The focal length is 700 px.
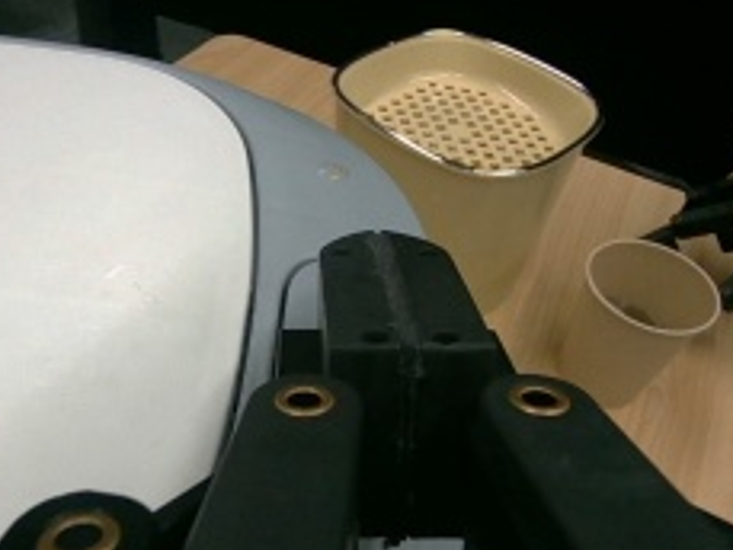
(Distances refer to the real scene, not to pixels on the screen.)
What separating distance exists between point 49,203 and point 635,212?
1.742 ft

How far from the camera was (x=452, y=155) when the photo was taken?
0.416 meters

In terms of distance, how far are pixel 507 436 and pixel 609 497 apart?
0.50 inches

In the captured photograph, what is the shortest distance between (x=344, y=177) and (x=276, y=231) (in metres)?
0.027

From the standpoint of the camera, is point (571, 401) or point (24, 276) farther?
point (24, 276)

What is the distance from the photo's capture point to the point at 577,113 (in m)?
0.434

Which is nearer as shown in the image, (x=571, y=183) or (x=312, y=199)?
(x=312, y=199)

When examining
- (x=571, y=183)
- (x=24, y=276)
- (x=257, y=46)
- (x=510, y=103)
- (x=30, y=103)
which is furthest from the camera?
(x=257, y=46)

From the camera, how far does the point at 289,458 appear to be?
0.220 ft

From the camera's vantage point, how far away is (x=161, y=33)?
75.03 inches

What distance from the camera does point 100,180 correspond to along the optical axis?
13.9 cm

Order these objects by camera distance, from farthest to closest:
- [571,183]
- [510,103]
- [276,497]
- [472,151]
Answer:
[571,183], [510,103], [472,151], [276,497]

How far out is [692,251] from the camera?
555 mm

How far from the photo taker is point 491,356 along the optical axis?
0.283 feet

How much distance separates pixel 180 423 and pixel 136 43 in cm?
173.9

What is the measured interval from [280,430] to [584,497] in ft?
0.099

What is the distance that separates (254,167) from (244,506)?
0.098m

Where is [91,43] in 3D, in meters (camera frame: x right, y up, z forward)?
(-0.658, 0.553, 1.648)

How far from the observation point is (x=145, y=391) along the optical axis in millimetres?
98

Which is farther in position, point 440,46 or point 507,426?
point 440,46

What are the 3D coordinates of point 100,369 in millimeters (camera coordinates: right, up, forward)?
(-43, -15, 111)

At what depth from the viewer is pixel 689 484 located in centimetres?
40.0

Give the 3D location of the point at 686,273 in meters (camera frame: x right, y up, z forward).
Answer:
(0.185, 0.001, 0.412)
